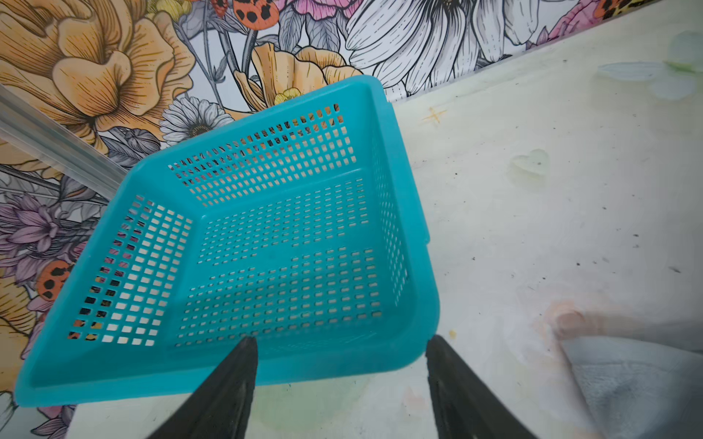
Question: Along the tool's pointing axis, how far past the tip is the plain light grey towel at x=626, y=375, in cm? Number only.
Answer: 4.0

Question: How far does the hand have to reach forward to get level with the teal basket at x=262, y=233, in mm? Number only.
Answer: 231

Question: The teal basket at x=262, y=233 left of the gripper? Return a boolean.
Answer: True

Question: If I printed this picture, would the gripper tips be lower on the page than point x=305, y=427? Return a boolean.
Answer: False

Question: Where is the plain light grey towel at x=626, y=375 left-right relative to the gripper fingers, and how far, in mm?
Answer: right by 194

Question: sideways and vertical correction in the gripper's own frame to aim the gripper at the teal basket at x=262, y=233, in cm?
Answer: left by 10.7, down by 9.0

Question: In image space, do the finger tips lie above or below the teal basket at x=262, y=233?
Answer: Below

